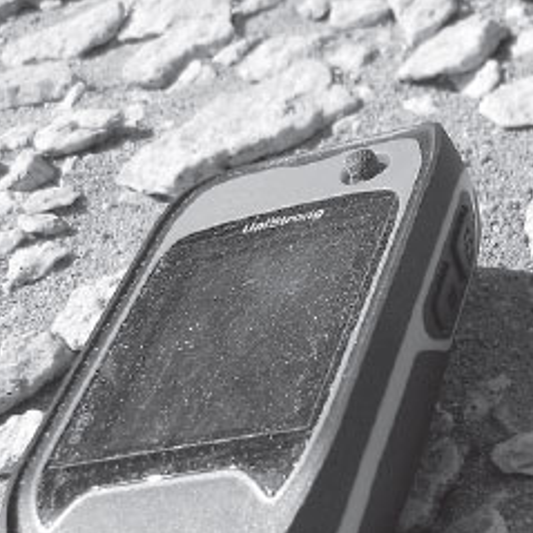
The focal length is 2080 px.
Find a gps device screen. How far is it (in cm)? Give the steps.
Location: (228, 349)
Opposite edges: (41, 505), (393, 197)
Apparent span = √((393 − 41)² + (505 − 197)²) = 468 px
Physical span ≈ 8.9 cm
Depth = focal length × physical span / apparent span = 2080 × 8.9 / 468 = 39.6 cm
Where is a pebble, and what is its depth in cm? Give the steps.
Location: (239, 130)
Opposite edges: (121, 183), (340, 85)
Apparent span = √((340 − 121)² + (183 − 85)²) = 240 px
Physical span ≈ 5.8 cm
Depth = focal length × physical span / apparent span = 2080 × 5.8 / 240 = 50.3 cm
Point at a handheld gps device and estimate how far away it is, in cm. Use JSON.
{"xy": [248, 402], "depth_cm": 38.1}
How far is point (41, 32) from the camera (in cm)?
57.9
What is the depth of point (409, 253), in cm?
40.1
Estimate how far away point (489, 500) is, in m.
0.403
